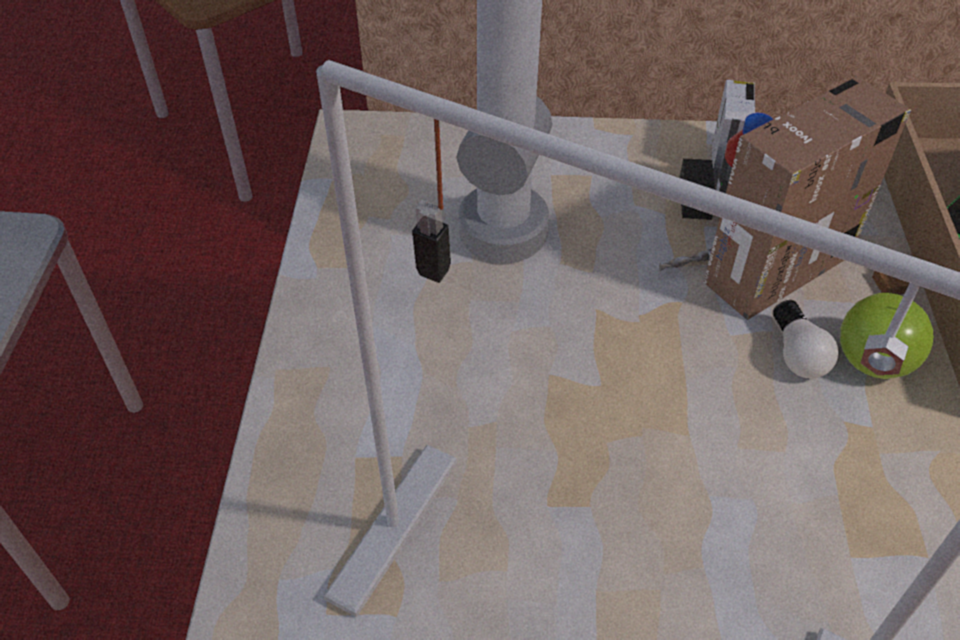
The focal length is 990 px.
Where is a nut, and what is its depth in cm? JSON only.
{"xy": [880, 361], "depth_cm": 42.5}
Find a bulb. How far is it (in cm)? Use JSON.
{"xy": [804, 342], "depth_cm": 89.4}
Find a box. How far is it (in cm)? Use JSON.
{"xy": [806, 181], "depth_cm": 84.7}
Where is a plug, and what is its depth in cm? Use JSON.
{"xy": [431, 242], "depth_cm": 51.3}
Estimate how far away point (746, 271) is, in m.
0.934
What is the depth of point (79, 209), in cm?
214.9
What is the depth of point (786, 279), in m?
0.960
